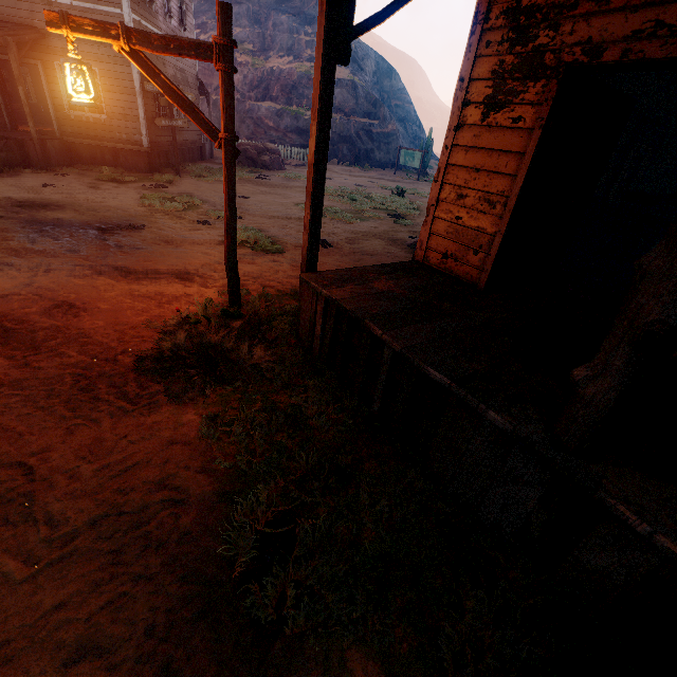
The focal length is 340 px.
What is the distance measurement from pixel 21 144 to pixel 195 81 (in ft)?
34.0

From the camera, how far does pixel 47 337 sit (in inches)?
156

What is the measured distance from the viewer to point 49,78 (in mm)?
12141

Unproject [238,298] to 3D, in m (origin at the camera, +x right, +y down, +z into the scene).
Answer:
(-1.45, -0.57, 4.89)

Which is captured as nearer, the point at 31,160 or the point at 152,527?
the point at 152,527

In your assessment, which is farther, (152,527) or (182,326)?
(182,326)

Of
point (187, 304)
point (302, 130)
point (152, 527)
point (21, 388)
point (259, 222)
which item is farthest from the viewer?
point (302, 130)

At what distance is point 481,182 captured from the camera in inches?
156

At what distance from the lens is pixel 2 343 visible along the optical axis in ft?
12.4

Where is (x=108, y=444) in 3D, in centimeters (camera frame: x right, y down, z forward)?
(-192, 89, 283)

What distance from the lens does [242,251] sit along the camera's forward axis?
7.48 m

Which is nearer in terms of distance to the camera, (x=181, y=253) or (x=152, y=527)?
(x=152, y=527)

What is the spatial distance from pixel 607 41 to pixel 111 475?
210 inches

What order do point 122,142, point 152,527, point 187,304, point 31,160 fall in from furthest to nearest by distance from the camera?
point 122,142
point 31,160
point 187,304
point 152,527

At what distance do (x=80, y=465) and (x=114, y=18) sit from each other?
51.8 ft

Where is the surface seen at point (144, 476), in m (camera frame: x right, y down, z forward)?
(-1.50, 1.06, 2.61)

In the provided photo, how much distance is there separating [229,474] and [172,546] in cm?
60

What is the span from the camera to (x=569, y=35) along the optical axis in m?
3.03

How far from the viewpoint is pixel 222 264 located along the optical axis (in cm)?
663

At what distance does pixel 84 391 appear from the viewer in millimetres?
3289

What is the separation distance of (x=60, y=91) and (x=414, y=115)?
161 ft

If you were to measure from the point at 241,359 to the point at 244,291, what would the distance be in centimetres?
224

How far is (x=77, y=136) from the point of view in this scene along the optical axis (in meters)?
13.1
